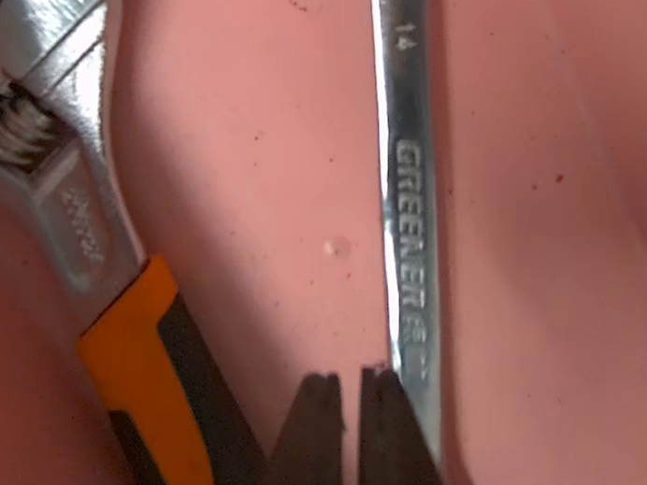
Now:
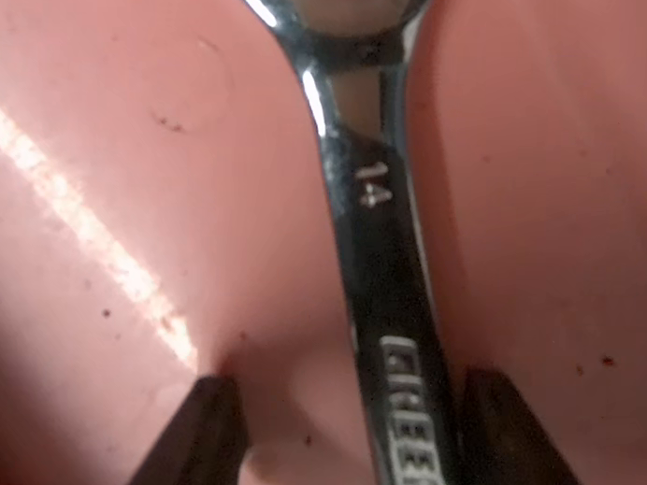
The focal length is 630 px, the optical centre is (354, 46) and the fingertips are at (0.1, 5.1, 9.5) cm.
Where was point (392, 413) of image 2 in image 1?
[399, 196]
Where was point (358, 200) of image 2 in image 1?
[394, 46]
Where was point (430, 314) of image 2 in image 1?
[428, 128]
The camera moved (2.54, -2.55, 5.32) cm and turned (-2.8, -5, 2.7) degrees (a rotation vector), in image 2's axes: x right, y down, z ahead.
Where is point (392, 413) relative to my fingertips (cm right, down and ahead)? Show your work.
Match in image 1: (399, 196)
Lens distortion: small
Without the rotation = (399, 196) rotated by (2.8, 5, -2.7) degrees = (460, 162)
Shift in y = 162 − 413 = -251 px
Pixels from centre = 162 − 46 = 116 px
Depth = (focal length × move down − pixels from centre × move ahead) ÷ shift = (630 × (-2.55) − 116 × 5.32) ÷ (-251) = (-1606.5 − 617.12) ÷ (-251) = -2223.62 ÷ (-251) = 8.9 cm
Right of the camera ≈ 0.5 cm
Down from the camera ≈ 4.8 cm
Offset = (right, down, depth) − fingertips = (0.5, 4.8, 8.9) − (0.1, 5.1, 9.5) = (0.4, -0.3, -0.6) cm
Is that point where the fingertips would close? yes
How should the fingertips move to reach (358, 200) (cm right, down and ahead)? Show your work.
Match in image 1: (394, 46)
Lens distortion: small
Without the rotation = (394, 46) rotated by (2.8, 5, -2.7) degrees = (449, 12)
Shift in y = 12 − 200 = -188 px
Pixels from centre = 12 − 46 = -34 px
Depth = (focal length × move down − pixels from centre × move ahead) ÷ shift = (630 × (-2.55) − (-34) × 5.32) ÷ (-188) = (-1606.5 − (-180.88)) ÷ (-188) = -1425.62 ÷ (-188) = 7.6 cm
Right of the camera ≈ 0.1 cm
Down from the camera ≈ 1.7 cm
Offset = (right, down, depth) − fingertips = (0.1, 1.7, 7.6) − (0.1, 5.1, 9.5) = (0.0, -3.4, -1.9) cm
Is that point where the fingertips would close? no
